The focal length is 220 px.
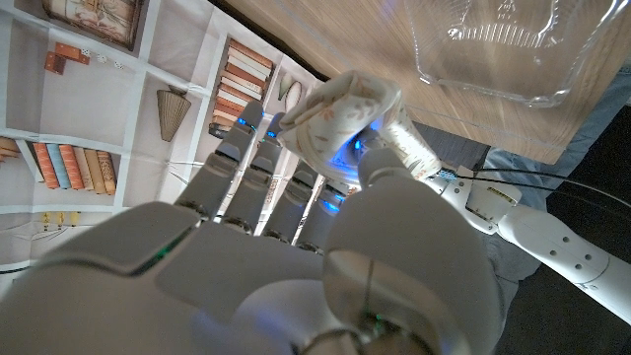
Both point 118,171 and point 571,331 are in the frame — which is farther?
point 571,331

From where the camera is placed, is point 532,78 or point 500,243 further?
point 500,243

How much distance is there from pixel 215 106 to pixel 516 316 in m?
1.737

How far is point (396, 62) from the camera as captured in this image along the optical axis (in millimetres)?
445

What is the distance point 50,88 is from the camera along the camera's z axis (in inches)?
17.30

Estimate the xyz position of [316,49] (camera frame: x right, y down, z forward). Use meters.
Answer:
(0.016, -0.337, 0.599)

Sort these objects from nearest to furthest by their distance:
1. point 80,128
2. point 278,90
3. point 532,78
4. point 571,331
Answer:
point 532,78
point 80,128
point 278,90
point 571,331

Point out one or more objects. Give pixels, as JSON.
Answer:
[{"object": "pouch", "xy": [345, 109]}]

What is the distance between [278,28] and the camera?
568 mm

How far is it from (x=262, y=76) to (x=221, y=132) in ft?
0.672

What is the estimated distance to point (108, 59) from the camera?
47.7 centimetres

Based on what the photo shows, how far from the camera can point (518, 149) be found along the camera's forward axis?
645 millimetres

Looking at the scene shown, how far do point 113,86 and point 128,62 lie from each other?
6.1 cm

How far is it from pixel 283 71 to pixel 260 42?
4.04 inches

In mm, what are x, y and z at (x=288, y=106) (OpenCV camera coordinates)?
(-82, -255, 785)

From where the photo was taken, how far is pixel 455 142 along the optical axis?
1728mm

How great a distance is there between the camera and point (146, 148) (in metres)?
0.582

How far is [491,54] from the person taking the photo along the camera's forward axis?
28.7 cm
